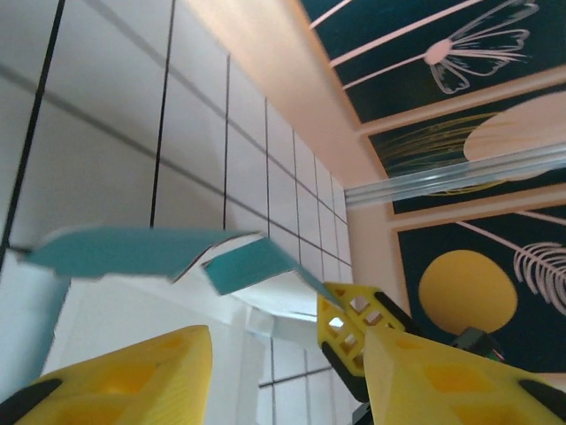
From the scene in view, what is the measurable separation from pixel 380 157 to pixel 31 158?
641 mm

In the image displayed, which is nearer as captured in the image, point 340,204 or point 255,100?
point 255,100

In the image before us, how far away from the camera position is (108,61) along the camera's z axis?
0.271 meters

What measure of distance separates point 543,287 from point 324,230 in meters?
0.446

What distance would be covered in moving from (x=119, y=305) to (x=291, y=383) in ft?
0.926

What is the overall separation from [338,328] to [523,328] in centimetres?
64.1

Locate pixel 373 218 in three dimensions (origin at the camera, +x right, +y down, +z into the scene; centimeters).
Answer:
(22.6, 0.9, 85.9)

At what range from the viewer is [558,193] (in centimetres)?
71.3

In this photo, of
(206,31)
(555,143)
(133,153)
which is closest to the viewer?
(133,153)

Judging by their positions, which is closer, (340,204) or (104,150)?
(104,150)

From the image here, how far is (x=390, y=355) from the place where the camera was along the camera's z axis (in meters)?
0.072

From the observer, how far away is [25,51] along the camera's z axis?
214 millimetres

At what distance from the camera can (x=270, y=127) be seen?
533 mm

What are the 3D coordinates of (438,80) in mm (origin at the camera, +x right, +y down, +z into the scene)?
(233, -200, 516)

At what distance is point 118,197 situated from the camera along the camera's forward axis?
0.846ft

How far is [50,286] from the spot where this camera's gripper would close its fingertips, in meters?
0.175

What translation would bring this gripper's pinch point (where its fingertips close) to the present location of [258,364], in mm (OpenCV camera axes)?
(-26, 131, 291)

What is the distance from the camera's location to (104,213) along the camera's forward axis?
0.802 ft

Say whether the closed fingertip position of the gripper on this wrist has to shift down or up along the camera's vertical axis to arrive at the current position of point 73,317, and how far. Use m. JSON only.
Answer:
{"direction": "down", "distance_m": 0.028}

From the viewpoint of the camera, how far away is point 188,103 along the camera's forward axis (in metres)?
0.357

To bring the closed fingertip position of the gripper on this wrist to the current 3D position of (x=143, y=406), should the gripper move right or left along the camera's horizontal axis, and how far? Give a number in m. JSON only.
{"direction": "left", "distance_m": 0.024}

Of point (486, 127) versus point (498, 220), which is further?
point (498, 220)

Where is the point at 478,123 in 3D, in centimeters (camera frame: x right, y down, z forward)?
(35.4, -16.4, 62.5)

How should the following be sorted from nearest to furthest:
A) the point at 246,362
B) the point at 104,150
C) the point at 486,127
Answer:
the point at 104,150 → the point at 246,362 → the point at 486,127

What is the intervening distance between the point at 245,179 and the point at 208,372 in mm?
357

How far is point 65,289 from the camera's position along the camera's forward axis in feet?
0.691

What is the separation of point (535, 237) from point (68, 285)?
818mm
